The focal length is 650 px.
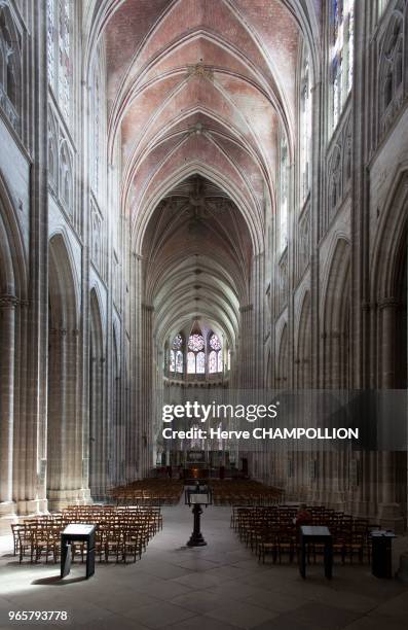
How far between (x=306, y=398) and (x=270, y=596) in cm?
1795

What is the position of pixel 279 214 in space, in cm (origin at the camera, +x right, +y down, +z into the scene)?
(456, -609, 3969)

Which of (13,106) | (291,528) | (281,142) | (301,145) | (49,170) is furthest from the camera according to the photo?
(281,142)

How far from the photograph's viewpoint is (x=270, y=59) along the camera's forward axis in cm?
3284

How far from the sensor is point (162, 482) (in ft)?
132

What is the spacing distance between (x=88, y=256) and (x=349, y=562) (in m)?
17.0

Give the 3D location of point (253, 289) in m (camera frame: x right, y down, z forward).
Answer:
(3.98, -2.03, 52.72)

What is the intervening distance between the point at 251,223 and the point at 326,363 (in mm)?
23842

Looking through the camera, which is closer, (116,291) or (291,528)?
(291,528)

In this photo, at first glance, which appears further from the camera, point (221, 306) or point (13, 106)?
point (221, 306)

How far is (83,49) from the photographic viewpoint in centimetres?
2639

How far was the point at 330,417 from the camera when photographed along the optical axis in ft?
77.4

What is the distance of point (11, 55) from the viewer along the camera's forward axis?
17.3m

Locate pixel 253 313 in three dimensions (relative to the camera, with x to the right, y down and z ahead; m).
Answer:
(3.96, -0.12, 52.50)

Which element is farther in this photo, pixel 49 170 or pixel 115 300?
pixel 115 300

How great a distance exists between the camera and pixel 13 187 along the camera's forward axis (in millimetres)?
16797

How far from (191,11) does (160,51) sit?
259cm

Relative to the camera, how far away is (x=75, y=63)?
83.5 ft

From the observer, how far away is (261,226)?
4638 cm

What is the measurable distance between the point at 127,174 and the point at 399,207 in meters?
26.0

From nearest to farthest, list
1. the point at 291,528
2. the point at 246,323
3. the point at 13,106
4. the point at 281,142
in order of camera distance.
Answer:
the point at 291,528, the point at 13,106, the point at 281,142, the point at 246,323

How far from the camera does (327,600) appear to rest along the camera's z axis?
9.49m

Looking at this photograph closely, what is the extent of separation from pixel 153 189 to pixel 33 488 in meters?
31.9
